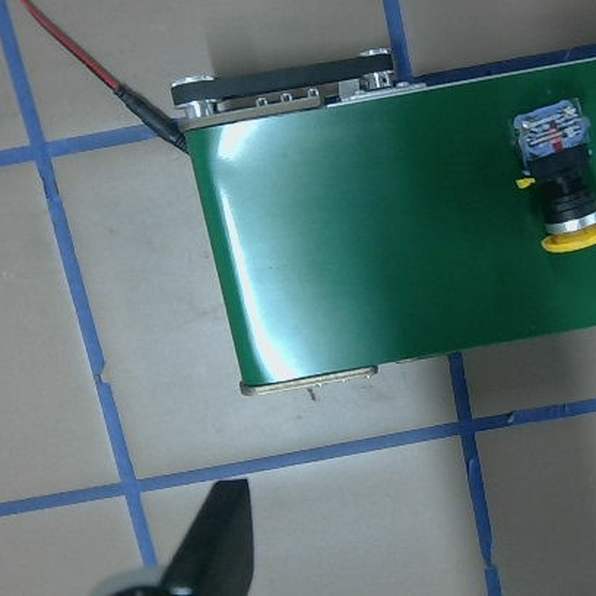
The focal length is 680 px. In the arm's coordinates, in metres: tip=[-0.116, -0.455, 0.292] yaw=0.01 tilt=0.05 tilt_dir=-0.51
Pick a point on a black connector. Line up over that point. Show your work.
Black connector: at (151, 114)
Spot straight below the gripper: (408, 294)
Gap right in the image ≈ -0.157 m
Gap up in the image ≈ 0.109 m
Image right, in the arm's axes = (cos(yaw), sin(yaw)) = (cos(0.01), sin(0.01)) = (1.000, 0.010)
Image up, in the arm's axes = (-sin(yaw), cos(yaw)) = (-0.010, 1.000)
Move = gap right × image right + gap up × image up = -0.157 × (1.000, 0.010) + 0.109 × (-0.010, 1.000) = (-0.158, 0.107) m
New position = tip + move = (-0.116, -0.455) + (-0.158, 0.107) = (-0.274, -0.348) m
Distance to move = √((-0.158)² + 0.107²) = 0.191 m
Lined up before moving (within 0.02 m)? 0.191 ≥ 0.02, so no
